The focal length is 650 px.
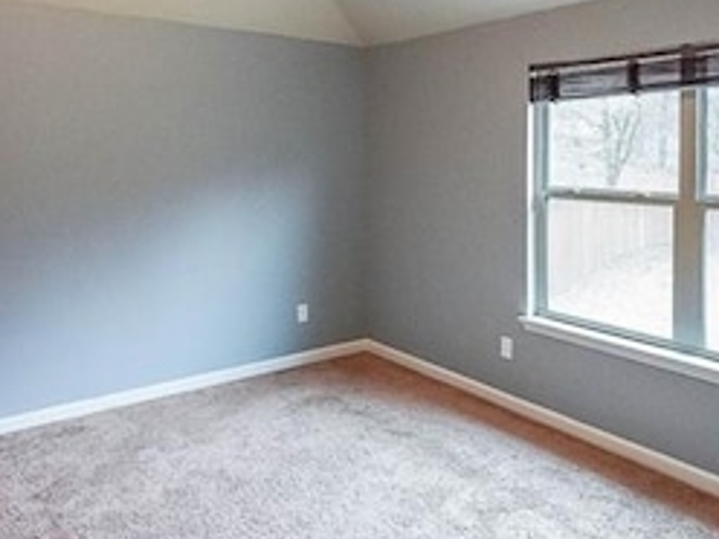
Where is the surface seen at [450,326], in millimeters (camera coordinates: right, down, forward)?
(571, 300, 4043)

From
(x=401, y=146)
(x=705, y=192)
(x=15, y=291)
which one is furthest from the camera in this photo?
(x=401, y=146)

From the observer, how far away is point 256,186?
13.4ft

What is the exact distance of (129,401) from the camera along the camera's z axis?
375cm

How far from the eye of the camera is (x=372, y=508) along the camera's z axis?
2700 millimetres

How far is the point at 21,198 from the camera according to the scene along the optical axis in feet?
10.9

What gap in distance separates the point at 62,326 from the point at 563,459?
2587 mm

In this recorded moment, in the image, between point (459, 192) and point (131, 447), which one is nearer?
point (131, 447)

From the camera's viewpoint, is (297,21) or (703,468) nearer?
(703,468)

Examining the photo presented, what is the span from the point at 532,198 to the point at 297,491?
1.87 meters

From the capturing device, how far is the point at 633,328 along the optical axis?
3.16 metres

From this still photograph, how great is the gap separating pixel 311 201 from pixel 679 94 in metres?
2.34

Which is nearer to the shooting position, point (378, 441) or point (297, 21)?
point (378, 441)

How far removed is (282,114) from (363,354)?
1746mm

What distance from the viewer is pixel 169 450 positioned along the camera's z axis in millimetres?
3194

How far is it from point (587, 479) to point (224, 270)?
2291 millimetres

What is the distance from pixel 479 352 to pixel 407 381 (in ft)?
1.72

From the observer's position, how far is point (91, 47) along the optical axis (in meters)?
3.37

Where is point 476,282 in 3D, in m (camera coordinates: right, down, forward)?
(0.70, 0.04, 3.82)

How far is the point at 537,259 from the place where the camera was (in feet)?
11.7

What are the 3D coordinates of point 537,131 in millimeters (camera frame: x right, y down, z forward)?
(975, -776, 3434)

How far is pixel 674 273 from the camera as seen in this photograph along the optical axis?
9.68 ft

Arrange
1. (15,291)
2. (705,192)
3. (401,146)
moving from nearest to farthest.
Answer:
1. (705,192)
2. (15,291)
3. (401,146)
